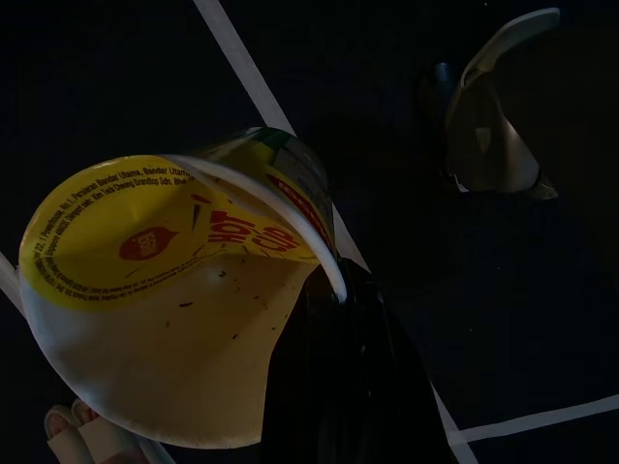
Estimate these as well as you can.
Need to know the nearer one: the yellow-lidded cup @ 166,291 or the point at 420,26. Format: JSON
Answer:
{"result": "yellow-lidded cup @ 166,291"}
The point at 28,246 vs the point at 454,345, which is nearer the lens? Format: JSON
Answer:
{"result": "point at 28,246"}
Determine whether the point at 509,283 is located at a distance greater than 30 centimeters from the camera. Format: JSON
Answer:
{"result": true}
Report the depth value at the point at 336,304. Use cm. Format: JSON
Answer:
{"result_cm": 7.5}
